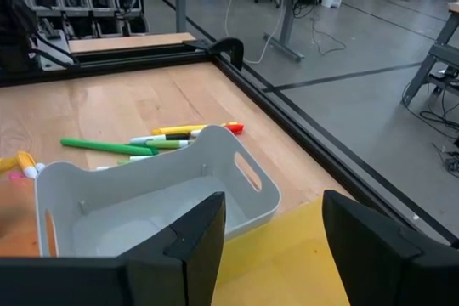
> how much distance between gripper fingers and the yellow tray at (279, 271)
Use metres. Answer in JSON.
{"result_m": 0.205}
